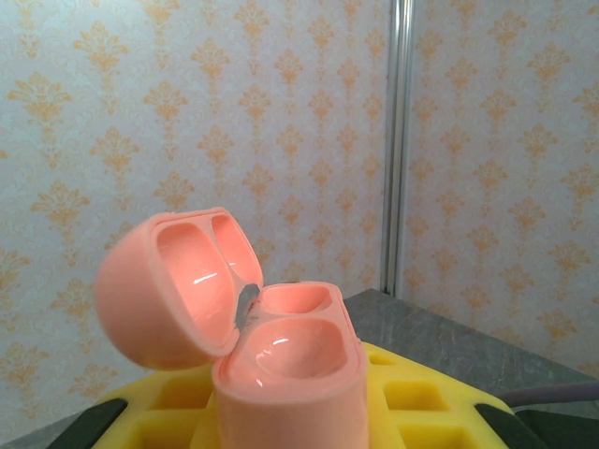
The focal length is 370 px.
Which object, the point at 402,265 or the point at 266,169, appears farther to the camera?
the point at 402,265

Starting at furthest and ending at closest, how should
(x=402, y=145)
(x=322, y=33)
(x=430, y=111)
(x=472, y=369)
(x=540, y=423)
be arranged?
1. (x=402, y=145)
2. (x=430, y=111)
3. (x=322, y=33)
4. (x=472, y=369)
5. (x=540, y=423)

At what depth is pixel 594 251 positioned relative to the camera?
56.8 centimetres

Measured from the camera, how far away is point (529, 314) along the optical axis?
0.660 metres

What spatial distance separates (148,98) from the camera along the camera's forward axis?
1.585ft

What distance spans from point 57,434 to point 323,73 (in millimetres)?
672

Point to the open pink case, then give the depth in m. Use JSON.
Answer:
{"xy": [286, 360], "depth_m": 0.069}

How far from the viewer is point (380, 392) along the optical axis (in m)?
0.065

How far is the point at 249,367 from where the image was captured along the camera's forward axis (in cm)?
6.1

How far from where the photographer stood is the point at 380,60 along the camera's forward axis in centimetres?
74.4

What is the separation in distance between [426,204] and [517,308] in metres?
0.261

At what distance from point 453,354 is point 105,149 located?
60.8cm

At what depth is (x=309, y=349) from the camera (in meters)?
0.070

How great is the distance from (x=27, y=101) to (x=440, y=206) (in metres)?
0.700

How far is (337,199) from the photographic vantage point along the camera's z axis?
2.434ft

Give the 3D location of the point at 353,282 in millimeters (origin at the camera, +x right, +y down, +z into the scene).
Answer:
(130, 127, 824)

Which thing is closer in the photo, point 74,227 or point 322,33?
point 74,227

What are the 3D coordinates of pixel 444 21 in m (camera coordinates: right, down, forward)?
(0.280, -0.384, 0.685)
